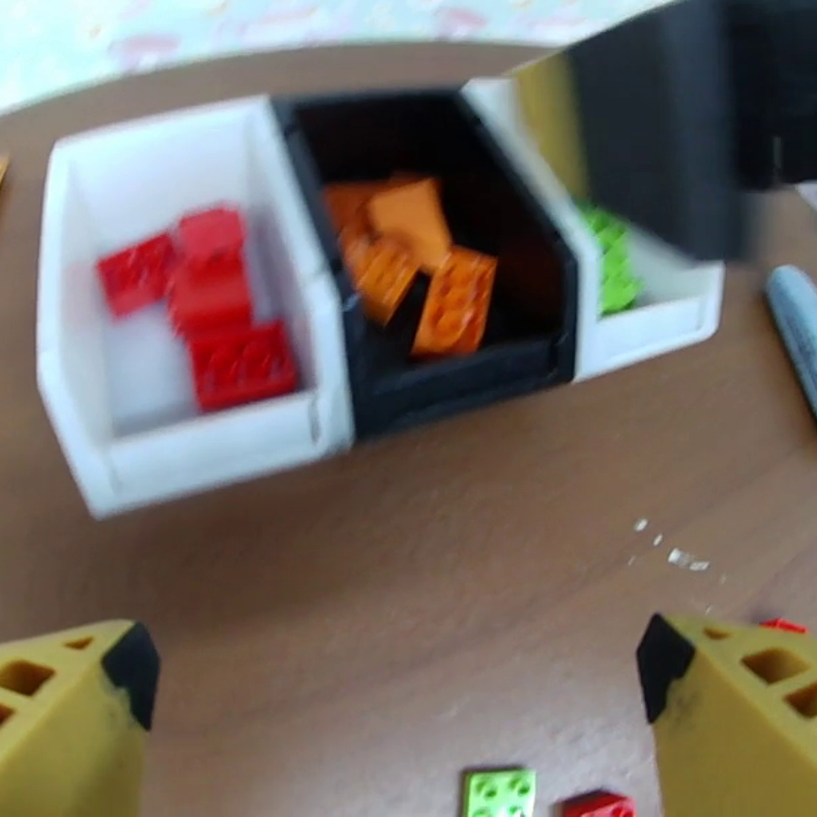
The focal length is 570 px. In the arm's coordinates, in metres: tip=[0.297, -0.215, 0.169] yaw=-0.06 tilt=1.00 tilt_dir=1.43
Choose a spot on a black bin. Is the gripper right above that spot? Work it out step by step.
Black bin: at (355, 137)
Going straight down, the gripper lands at: (342, 673)
Gap right in the image ≈ -0.007 m, ignoring height (the point only appears right of the landing spot because of the viewpoint)
Gap up in the image ≈ 0.273 m
Image right, in the arm's axes = (cos(yaw), sin(yaw)) = (cos(-0.06), sin(-0.06)) = (0.998, -0.060)
Image up, in the arm's axes = (-sin(yaw), cos(yaw)) = (0.060, 0.998)
Move = gap right × image right + gap up × image up = -0.007 × (0.998, -0.060) + 0.273 × (0.060, 0.998) = (0.009, 0.273) m
Target = tip + move = (0.297, -0.215) + (0.009, 0.273) = (0.306, 0.058) m
Length of the move = √(0.009² + 0.273²) = 0.273 m
Lined up (within 0.02 m)? 0.273 ≥ 0.02, so no
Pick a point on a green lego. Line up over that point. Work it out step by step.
Green lego: at (504, 793)
Going straight down, the gripper lands at: (342, 673)
Gap right in the image ≈ 0.073 m
Gap up in the image ≈ -0.063 m
Image right, in the arm's axes = (cos(yaw), sin(yaw)) = (cos(-0.06), sin(-0.06)) = (0.998, -0.060)
Image up, in the arm's axes = (-sin(yaw), cos(yaw)) = (0.060, 0.998)
Move = gap right × image right + gap up × image up = 0.073 × (0.998, -0.060) + (-0.063) × (0.060, 0.998) = (0.069, -0.067) m
Target = tip + move = (0.297, -0.215) + (0.069, -0.067) = (0.366, -0.282) m
Length of the move = √(0.069² + (-0.067)²) = 0.096 m
Already lined up (within 0.02 m)? 0.096 ≥ 0.02, so no
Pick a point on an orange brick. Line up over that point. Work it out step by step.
Orange brick: at (460, 290)
Going straight down, the gripper lands at: (342, 673)
Gap right in the image ≈ 0.054 m
Gap up in the image ≈ 0.189 m
Image right, in the arm's axes = (cos(yaw), sin(yaw)) = (cos(-0.06), sin(-0.06)) = (0.998, -0.060)
Image up, in the arm's axes = (-sin(yaw), cos(yaw)) = (0.060, 0.998)
Move = gap right × image right + gap up × image up = 0.054 × (0.998, -0.060) + 0.189 × (0.060, 0.998) = (0.065, 0.185) m
Target = tip + move = (0.297, -0.215) + (0.065, 0.185) = (0.362, -0.030) m
Length of the move = √(0.065² + 0.185²) = 0.196 m
Already lined up (within 0.02 m)? 0.196 ≥ 0.02, so no
